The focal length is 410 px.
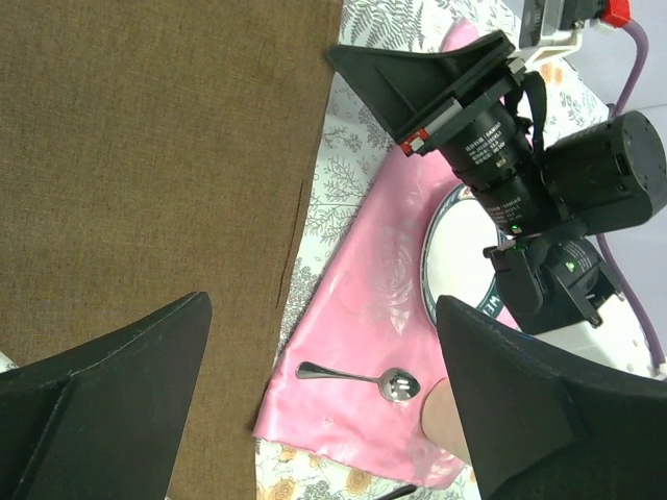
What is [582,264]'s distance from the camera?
1.008 ft

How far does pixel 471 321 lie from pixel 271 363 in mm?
272

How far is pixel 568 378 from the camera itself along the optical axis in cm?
7.3

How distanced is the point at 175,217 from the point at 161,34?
124 mm

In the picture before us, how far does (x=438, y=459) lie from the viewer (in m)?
0.524

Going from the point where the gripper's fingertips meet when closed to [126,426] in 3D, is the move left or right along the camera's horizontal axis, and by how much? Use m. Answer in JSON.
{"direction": "left", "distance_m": 0.042}

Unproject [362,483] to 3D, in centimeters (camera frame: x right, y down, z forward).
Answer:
(4.2, 26.1, 45.9)

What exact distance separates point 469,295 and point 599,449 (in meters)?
0.486

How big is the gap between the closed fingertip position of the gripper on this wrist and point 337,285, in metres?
0.240

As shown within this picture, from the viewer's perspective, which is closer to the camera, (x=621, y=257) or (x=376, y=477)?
(x=376, y=477)

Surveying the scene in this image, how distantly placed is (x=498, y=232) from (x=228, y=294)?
1.246ft

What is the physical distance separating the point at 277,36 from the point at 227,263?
18.2 centimetres

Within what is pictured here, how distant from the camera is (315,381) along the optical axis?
0.392 meters

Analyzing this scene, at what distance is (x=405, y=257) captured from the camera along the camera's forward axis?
44.5 centimetres

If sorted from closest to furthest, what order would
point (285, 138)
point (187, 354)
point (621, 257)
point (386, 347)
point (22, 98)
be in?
1. point (187, 354)
2. point (22, 98)
3. point (285, 138)
4. point (386, 347)
5. point (621, 257)

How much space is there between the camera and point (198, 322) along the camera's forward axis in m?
0.138

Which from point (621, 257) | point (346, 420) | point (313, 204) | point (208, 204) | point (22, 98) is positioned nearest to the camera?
point (22, 98)

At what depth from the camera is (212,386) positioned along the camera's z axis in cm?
33.0

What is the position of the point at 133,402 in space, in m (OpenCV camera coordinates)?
(-0.044, 0.034, 0.092)

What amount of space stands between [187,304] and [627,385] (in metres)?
0.111

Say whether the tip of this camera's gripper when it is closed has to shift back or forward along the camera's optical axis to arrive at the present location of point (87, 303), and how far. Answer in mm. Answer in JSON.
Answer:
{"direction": "forward", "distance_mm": 119}

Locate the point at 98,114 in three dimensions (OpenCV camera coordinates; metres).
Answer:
(-0.145, -0.090, 0.259)

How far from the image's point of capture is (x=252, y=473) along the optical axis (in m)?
0.361

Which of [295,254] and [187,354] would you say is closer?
[187,354]

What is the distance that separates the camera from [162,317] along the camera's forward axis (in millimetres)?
114

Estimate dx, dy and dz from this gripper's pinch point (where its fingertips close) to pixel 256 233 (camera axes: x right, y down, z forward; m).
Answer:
(-0.055, -0.034, 0.188)

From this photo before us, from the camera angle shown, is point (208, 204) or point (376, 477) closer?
point (208, 204)
